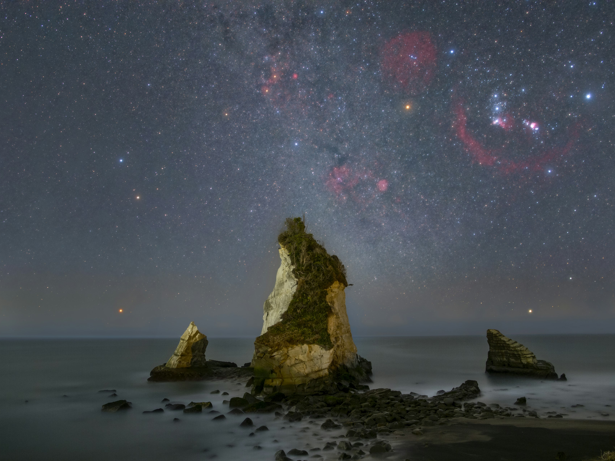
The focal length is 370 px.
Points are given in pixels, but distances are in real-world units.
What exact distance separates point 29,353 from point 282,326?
84.4 metres

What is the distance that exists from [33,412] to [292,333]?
1537 centimetres

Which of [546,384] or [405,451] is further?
[546,384]

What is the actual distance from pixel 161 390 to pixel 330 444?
17895mm

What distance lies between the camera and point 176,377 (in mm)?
29651

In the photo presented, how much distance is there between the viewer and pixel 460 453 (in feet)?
34.4

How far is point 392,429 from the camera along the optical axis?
1340 cm

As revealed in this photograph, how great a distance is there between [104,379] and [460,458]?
111 feet

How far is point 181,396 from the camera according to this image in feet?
74.7

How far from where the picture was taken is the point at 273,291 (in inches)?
1194

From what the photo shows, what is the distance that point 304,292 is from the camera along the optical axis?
967 inches

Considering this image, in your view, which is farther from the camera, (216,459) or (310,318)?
(310,318)

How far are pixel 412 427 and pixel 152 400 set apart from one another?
16.2 meters

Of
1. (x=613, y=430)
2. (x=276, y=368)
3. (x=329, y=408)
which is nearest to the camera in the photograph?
(x=613, y=430)

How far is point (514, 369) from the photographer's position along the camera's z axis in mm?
31636

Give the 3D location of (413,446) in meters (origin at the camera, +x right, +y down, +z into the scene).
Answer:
(3.28, 6.73, 11.34)

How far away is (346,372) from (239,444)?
12.4 m

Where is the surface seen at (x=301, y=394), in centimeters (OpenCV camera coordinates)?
(-32, 896, 1989)

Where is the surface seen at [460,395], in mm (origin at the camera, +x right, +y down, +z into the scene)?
(8862, 9616, 21134)

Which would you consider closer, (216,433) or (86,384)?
(216,433)

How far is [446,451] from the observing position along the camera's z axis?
1073 centimetres

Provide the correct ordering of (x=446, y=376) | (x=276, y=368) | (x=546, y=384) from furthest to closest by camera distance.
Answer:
(x=446, y=376)
(x=546, y=384)
(x=276, y=368)

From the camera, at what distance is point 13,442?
15.5 m
